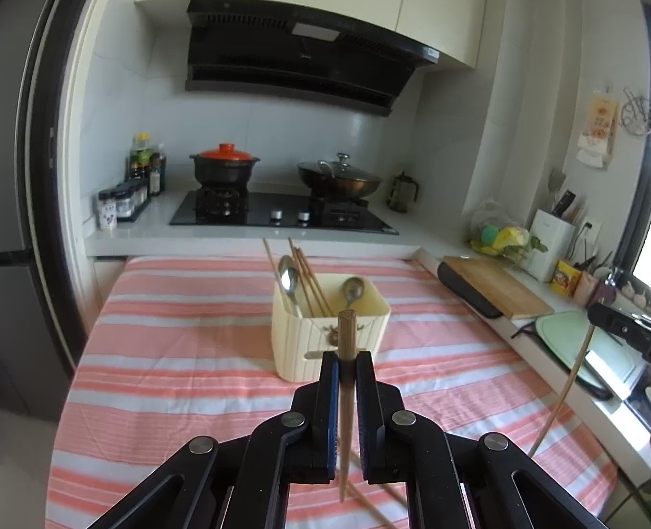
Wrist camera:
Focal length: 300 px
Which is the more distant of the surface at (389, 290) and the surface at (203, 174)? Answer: the surface at (203, 174)
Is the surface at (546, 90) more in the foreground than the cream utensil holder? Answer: no
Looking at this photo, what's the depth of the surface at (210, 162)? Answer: 34.0 inches
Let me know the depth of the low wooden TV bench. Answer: not visible
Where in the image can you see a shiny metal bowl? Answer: shiny metal bowl not found
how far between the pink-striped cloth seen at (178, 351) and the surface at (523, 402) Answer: 24.5 inches
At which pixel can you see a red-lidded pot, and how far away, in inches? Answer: (225, 166), 34.5 inches
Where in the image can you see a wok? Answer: (339, 180)
